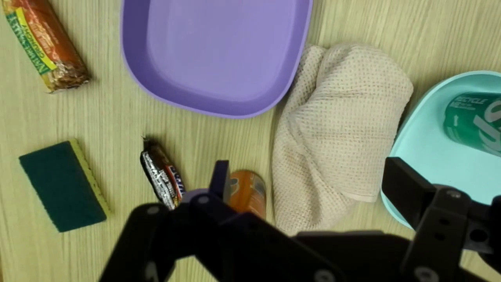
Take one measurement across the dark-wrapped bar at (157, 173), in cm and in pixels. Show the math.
Physical size ≈ 3.2 cm
Endpoints: (148, 179), (173, 165)
Size in pixels = √((173 − 148)² + (179 − 165)²) = 29 px
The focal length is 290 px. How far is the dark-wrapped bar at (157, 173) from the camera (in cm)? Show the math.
Depth = focal length × physical size / size in pixels = 290 × 3.2 / 29 = 32.0 cm
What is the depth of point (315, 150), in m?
0.268
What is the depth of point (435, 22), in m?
0.297
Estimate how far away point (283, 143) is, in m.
0.312
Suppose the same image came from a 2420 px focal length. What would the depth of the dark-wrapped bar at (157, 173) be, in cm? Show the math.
Depth = focal length × physical size / size in pixels = 2420 × 3.2 / 29 = 267.0 cm
